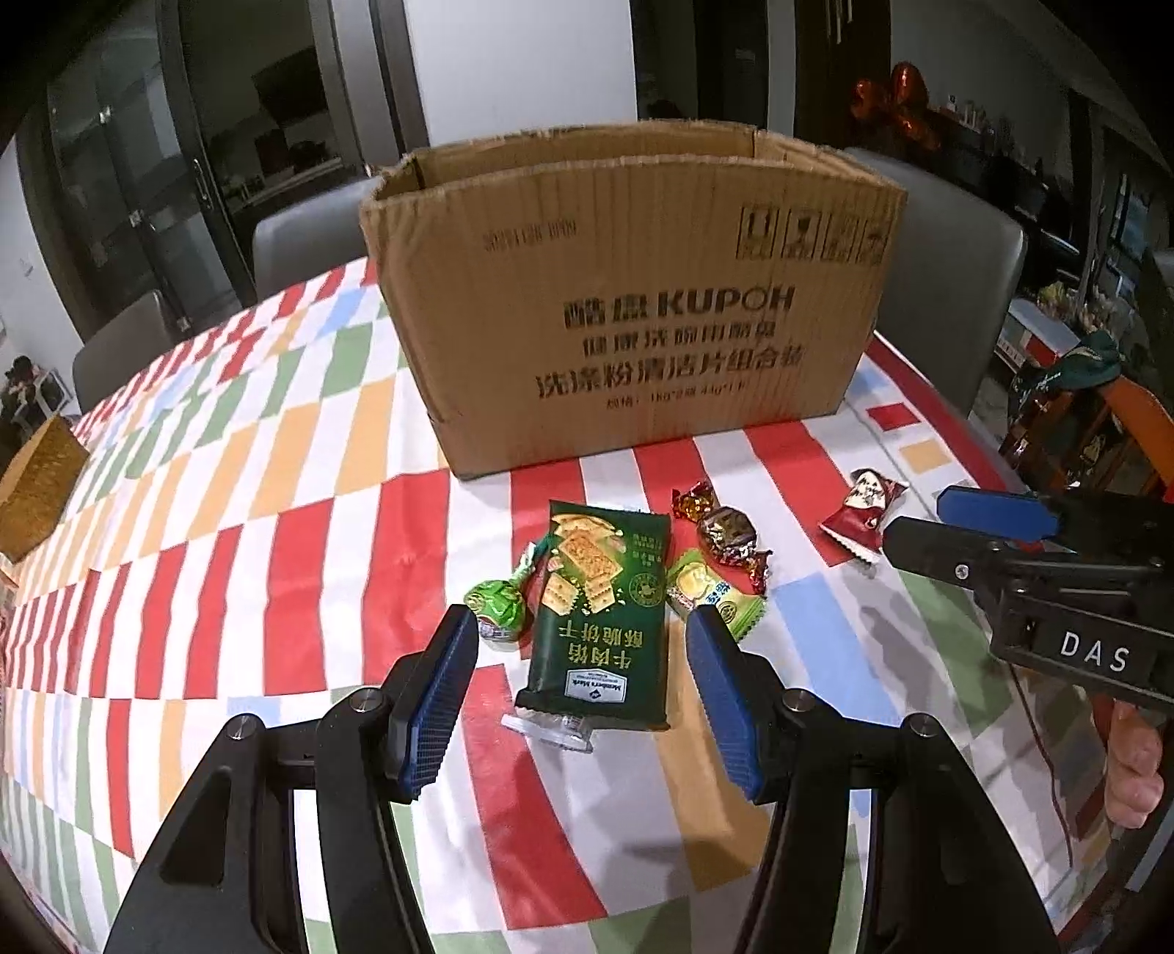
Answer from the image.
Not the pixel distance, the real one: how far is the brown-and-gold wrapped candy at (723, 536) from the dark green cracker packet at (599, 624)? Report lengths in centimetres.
around 6.8 cm
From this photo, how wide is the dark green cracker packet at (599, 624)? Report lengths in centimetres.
around 4.7 cm
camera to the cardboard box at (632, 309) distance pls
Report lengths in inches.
around 6.6 in
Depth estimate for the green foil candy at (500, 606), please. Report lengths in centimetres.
around 16.8 cm
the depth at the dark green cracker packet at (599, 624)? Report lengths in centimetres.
around 15.3 cm
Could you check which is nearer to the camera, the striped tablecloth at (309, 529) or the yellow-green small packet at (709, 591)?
the yellow-green small packet
